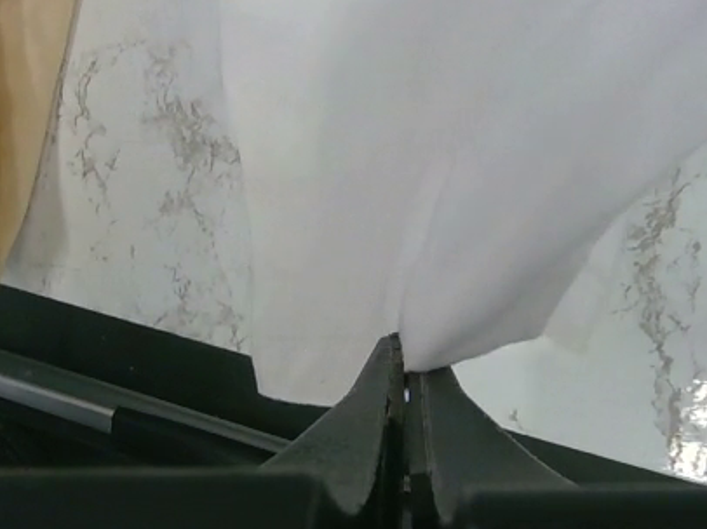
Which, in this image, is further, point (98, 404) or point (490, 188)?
point (98, 404)

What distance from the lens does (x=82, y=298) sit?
27.8 cm

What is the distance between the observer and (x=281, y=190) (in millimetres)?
243

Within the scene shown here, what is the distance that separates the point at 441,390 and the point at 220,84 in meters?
0.169

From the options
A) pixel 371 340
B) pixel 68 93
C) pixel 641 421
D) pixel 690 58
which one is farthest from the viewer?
pixel 68 93

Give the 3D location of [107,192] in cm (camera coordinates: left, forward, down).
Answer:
(9.2, 26.6, -2.7)

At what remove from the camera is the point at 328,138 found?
234 mm

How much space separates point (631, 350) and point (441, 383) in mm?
125

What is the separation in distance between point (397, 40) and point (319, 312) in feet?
0.317

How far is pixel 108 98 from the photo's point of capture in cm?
25.9

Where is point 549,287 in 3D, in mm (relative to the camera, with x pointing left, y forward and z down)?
(-63, 216, 8)

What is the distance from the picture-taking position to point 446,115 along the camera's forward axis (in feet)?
0.721

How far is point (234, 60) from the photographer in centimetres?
24.0

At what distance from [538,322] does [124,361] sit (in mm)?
166

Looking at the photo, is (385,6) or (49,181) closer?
(385,6)

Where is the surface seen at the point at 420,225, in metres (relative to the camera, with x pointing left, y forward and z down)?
(-0.023, 0.228, -0.013)

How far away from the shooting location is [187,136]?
251mm

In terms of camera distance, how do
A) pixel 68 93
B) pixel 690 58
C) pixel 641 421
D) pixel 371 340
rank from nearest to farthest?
pixel 690 58 → pixel 641 421 → pixel 371 340 → pixel 68 93

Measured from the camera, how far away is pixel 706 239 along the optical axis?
19.9cm

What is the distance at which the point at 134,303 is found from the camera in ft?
0.889

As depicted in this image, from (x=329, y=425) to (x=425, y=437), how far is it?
0.014 m

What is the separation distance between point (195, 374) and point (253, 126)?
0.099 m
